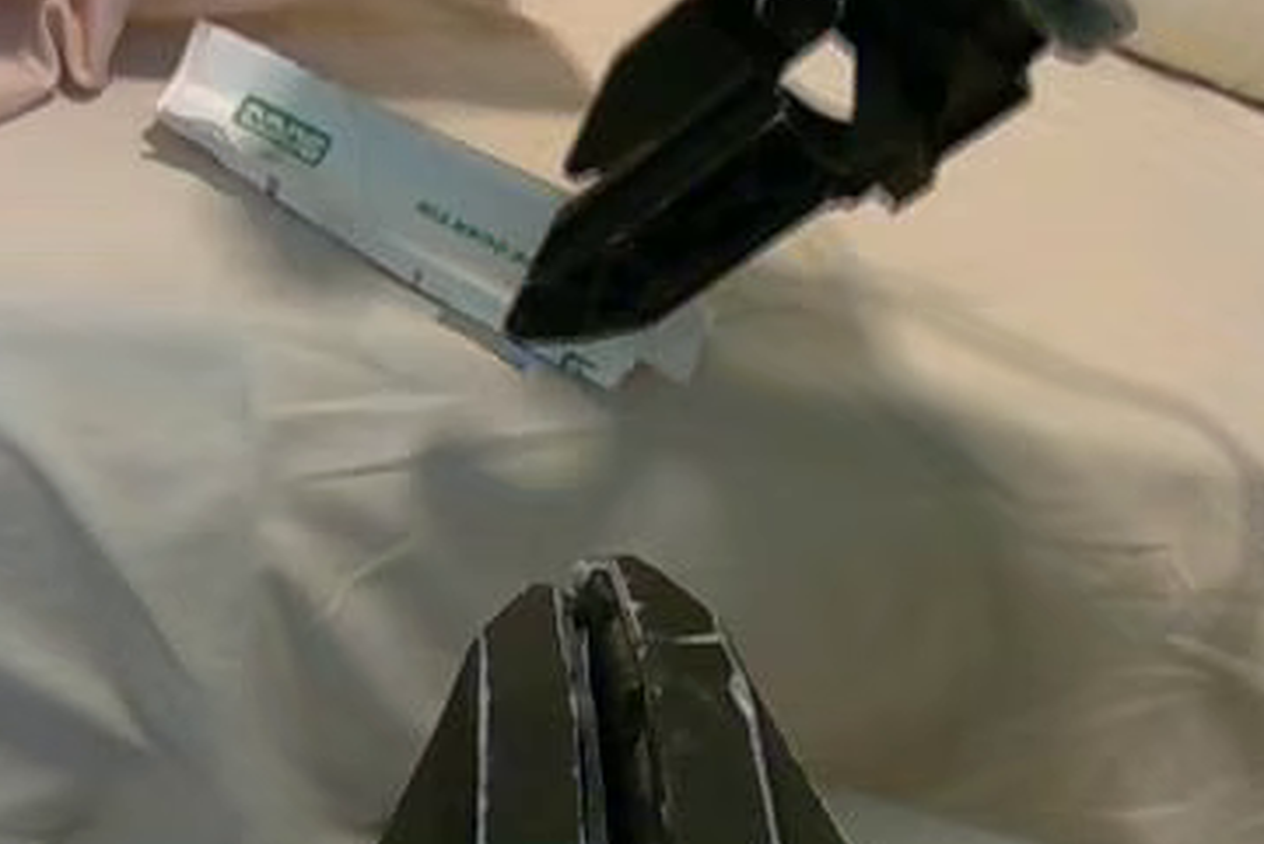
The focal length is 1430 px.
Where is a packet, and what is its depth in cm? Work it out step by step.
Location: (362, 180)
Opposite edges: (188, 45), (687, 375)
Span in pixels = √((687 - 188)² + (375 - 45)²) = 598 px
True span ≈ 15.7 cm
Distance from the camera = focal length · true span / span in pixels = 1430 · 15.7 / 598 = 37.5 cm
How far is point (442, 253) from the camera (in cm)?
36.1
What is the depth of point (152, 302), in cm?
33.5
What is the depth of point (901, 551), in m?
0.38
